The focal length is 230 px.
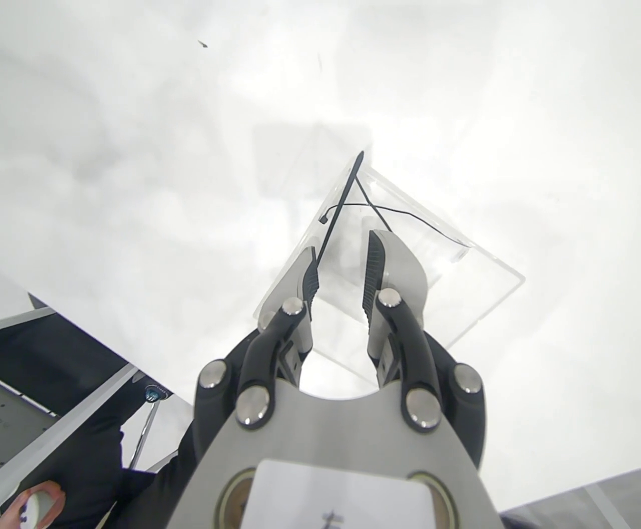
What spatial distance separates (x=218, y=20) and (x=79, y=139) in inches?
4.34

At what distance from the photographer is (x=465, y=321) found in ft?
0.51

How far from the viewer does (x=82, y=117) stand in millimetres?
129

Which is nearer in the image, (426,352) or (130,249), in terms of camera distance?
(426,352)

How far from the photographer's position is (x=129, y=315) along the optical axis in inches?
6.97

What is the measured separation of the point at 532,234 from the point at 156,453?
2340mm

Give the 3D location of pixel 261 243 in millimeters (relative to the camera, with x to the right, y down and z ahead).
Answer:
(-52, -3, 148)

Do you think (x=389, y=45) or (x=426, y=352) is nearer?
(x=426, y=352)

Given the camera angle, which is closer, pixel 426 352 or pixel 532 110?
pixel 426 352

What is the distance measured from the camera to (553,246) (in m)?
0.13

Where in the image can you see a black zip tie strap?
(341, 205)

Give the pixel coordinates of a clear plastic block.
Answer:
[481,295]

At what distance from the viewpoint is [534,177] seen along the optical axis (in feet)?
0.40

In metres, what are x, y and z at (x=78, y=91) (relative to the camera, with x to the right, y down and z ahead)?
(-0.147, -0.087, 0.124)

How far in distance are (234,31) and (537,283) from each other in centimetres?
22.1

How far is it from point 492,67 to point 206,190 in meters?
0.17

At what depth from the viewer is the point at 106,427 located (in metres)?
0.64

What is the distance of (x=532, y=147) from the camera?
0.379ft

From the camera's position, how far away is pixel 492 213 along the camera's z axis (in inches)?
5.07
